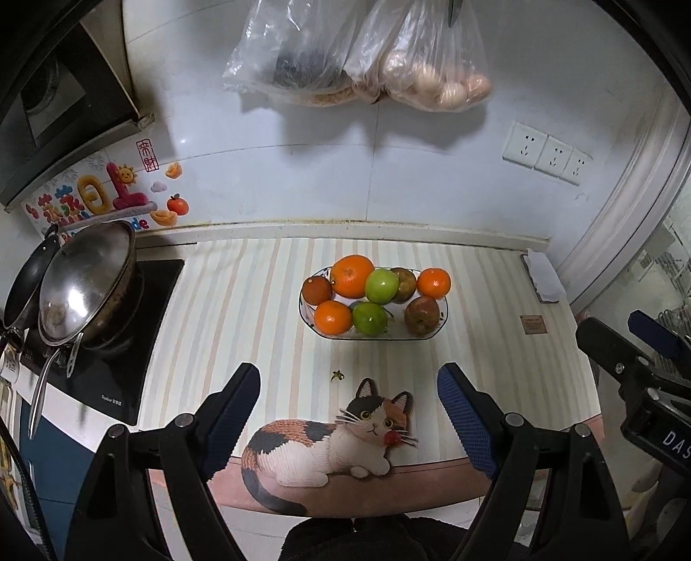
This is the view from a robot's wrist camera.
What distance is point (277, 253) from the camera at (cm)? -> 56.3 centimetres.
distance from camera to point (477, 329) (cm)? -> 47.5 centimetres.
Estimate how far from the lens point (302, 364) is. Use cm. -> 42.7 centimetres.
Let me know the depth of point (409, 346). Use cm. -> 45.2 centimetres.
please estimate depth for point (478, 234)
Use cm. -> 58.2 centimetres.
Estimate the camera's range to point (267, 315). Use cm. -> 47.6 centimetres.
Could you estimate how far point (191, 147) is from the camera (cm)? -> 38.7 centimetres.
